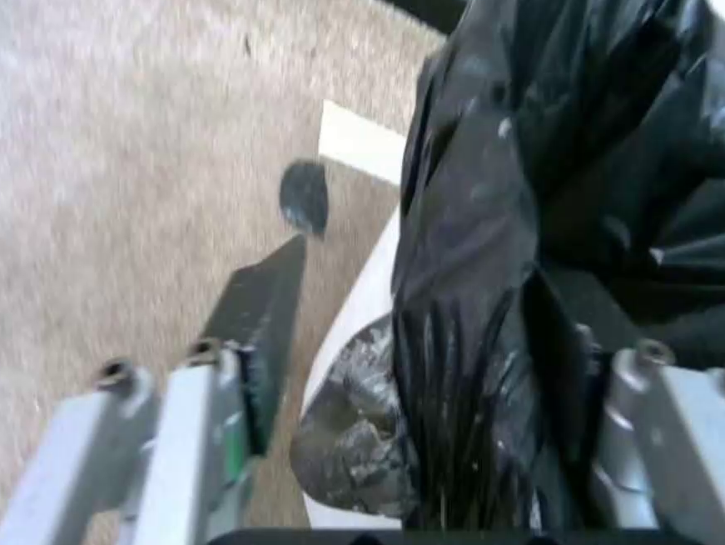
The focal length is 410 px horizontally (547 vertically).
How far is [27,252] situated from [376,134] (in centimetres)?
32.2

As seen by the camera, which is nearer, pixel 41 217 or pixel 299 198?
pixel 41 217

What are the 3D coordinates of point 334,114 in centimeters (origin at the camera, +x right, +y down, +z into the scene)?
(-3.0, -12.8, 44.0)

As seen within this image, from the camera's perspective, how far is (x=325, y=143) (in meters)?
0.426

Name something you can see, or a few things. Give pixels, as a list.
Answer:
- trash bin [352, 299]

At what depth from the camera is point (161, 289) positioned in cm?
33.0

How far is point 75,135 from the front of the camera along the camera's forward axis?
0.335 metres

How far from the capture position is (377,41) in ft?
1.618

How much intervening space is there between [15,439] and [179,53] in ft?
0.896

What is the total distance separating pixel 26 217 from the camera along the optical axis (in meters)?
0.306

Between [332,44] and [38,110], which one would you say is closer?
[38,110]

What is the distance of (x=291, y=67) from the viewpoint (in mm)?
437

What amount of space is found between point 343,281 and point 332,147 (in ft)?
0.362

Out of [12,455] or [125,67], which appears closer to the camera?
[12,455]

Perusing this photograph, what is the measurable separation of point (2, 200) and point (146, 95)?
0.125 metres

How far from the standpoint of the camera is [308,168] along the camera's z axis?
16.14 inches

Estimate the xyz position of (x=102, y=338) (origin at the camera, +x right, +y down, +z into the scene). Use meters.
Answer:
(-0.194, 0.037, 0.307)

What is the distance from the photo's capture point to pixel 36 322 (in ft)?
0.964
